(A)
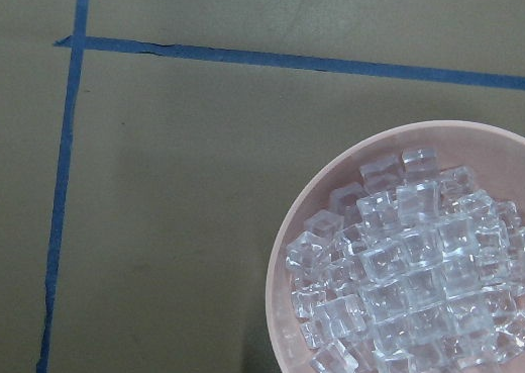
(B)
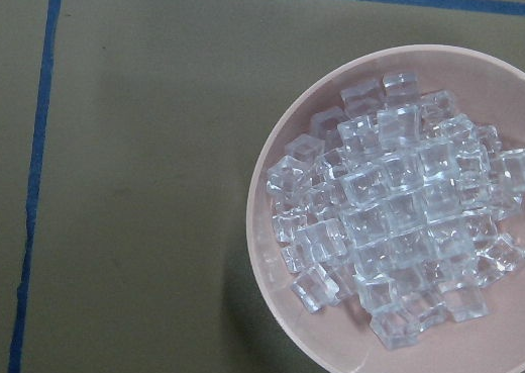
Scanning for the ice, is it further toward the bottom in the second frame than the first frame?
No

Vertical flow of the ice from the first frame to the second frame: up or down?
Up

